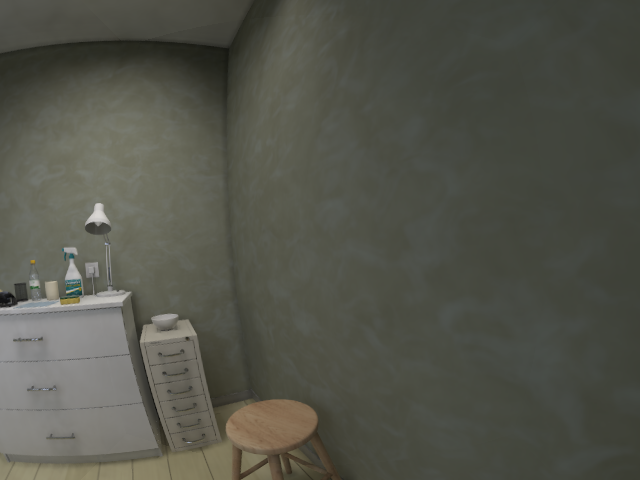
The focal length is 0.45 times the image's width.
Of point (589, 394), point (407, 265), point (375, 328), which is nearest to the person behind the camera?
point (589, 394)

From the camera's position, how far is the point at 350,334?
761 millimetres

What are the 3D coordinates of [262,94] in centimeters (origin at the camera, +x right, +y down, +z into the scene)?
(-26.9, -68.0, 120.3)

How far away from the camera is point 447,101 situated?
17.94 inches

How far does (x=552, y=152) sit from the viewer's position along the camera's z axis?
12.18 inches

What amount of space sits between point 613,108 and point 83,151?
2.119 meters

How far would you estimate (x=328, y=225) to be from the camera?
0.819 metres

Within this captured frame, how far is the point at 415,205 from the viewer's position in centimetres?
55.2

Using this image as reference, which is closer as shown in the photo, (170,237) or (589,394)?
(589,394)

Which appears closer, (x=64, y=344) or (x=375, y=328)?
(x=375, y=328)

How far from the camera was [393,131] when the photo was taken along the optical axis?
581 millimetres

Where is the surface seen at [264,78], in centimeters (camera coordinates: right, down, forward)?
(-26.0, -75.7, 118.0)

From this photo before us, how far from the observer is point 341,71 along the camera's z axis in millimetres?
709

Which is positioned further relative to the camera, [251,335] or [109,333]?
[251,335]

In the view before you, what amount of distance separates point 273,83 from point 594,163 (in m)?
1.167

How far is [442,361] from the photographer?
50.4 centimetres

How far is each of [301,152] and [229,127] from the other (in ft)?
3.389

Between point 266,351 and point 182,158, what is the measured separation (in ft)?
4.080

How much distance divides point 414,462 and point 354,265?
0.557 m

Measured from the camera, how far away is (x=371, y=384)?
69.3 centimetres

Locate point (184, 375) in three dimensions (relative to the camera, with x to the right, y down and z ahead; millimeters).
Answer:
(-637, 637, 1140)

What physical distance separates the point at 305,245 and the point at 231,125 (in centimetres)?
115.3

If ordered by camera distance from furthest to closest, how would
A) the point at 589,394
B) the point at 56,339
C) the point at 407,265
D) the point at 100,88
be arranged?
the point at 100,88 > the point at 56,339 > the point at 407,265 > the point at 589,394
